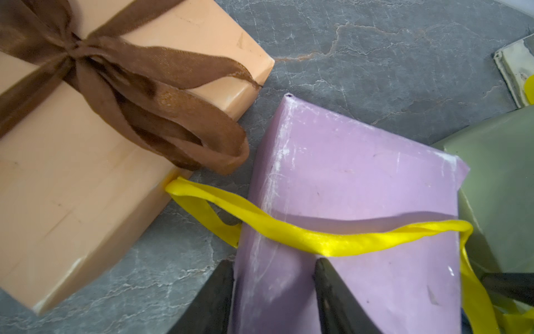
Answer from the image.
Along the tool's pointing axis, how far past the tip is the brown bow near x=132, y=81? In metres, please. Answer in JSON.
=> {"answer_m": 0.042}
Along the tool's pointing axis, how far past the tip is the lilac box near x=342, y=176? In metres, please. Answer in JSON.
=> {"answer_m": 0.027}
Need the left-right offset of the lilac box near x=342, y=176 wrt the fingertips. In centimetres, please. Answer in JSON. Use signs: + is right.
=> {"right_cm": 4.0}
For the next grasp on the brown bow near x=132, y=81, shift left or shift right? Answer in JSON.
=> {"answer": "left"}
